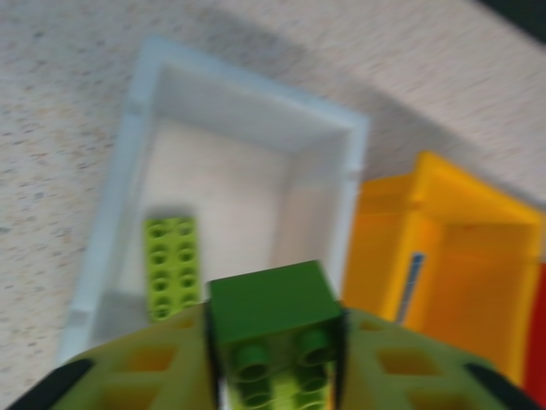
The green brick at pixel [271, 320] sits 7.9 cm from the camera.
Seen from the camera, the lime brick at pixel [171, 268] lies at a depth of 20.4 cm.
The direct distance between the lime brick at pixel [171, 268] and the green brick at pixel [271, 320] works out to 14.0 cm.
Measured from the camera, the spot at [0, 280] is 18.4 cm away.
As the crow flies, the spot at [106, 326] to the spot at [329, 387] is 15.7 cm.
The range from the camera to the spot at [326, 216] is 18.2 cm.
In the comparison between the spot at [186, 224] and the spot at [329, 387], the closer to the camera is the spot at [329, 387].
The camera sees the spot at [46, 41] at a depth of 19.9 cm.
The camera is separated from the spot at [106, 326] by 20.0 cm.
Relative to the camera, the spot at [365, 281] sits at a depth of 20.5 cm.
